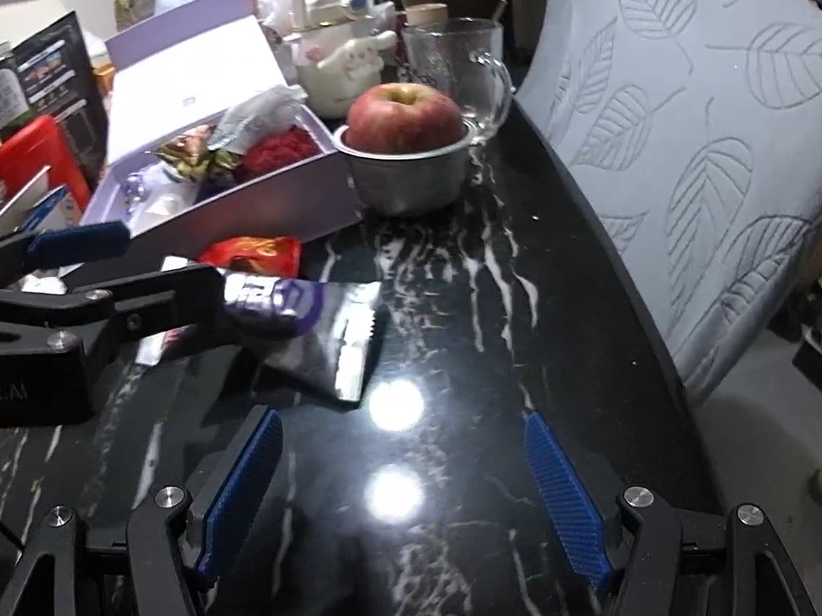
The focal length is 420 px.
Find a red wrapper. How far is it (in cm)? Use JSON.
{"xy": [244, 253], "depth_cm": 23.2}
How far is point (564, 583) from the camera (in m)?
0.12
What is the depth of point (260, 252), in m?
0.24
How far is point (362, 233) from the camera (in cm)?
28.5
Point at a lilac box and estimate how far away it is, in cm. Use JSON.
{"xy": [305, 201], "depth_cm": 26.8}
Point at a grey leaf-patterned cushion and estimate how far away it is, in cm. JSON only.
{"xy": [716, 115], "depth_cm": 25.3}
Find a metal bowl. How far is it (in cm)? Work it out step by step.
Pixel: (406, 185)
Edges: (351, 172), (467, 167)
Apparent size = sqrt((467 - 351)^2 + (172 - 167)^2) = 116 px
Actual size: about 7.5 cm
Depth = focal length * actual size / apparent size = 420 * 7.5 / 116 = 27.2 cm
